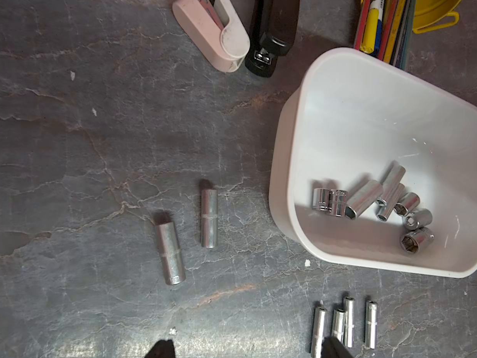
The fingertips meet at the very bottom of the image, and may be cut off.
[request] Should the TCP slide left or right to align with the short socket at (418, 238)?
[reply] Right!
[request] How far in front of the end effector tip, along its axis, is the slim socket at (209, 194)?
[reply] Roughly 14.4 centimetres.
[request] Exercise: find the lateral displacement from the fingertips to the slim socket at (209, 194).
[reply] That's 3.3 centimetres left.
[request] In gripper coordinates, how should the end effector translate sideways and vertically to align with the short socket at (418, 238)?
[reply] The gripper should go 19.9 centimetres right and 8.2 centimetres down.
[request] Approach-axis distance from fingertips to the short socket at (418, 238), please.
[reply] 19.0 centimetres ahead.
